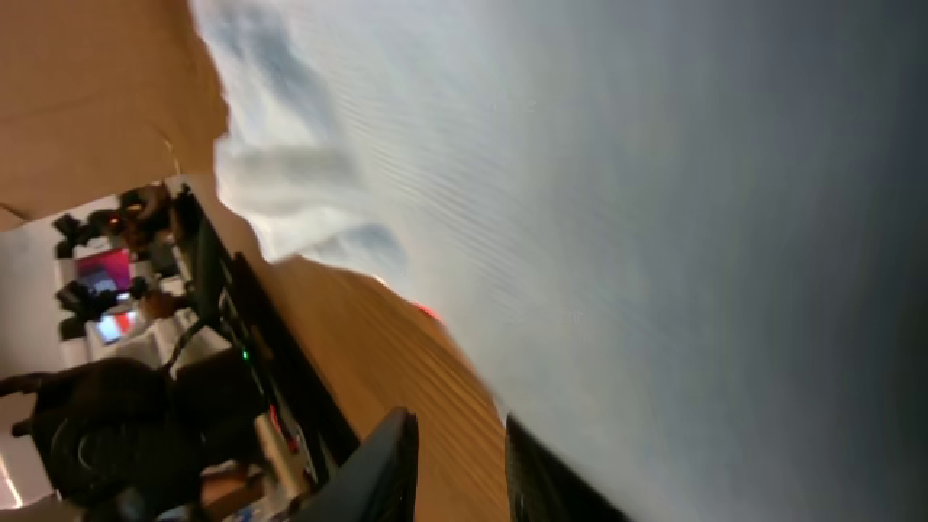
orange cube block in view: NO
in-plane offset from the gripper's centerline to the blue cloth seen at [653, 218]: Right: 31 millimetres / up: 46 millimetres
